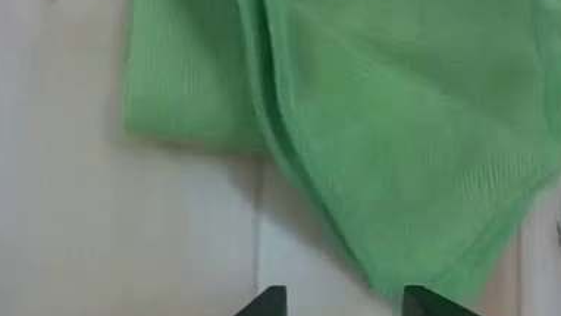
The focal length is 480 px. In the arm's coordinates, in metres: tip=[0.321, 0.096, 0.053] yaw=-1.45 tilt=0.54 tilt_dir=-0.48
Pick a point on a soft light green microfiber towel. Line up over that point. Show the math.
Soft light green microfiber towel: at (375, 63)
Spot straight below the gripper: (268, 285)
Offset right in the image ≈ 0.040 m
Offset up in the image ≈ 0.085 m
Image right, in the arm's axes = (cos(yaw), sin(yaw)) = (cos(-1.45), sin(-1.45)) = (0.121, -0.993)
Image up, in the arm's axes = (-sin(yaw), cos(yaw)) = (0.993, 0.121)
Move = offset right * image right + offset up * image up = 0.040 * (0.121, -0.993) + 0.085 * (0.993, 0.121) = (0.089, -0.029) m
New position = tip + move = (0.321, 0.096) + (0.089, -0.029) = (0.410, 0.067) m
Length of the move = sqrt(0.089^2 + (-0.029)^2) = 0.094 m
Lined up already (within 0.02 m)? 0.094 >= 0.02, so no
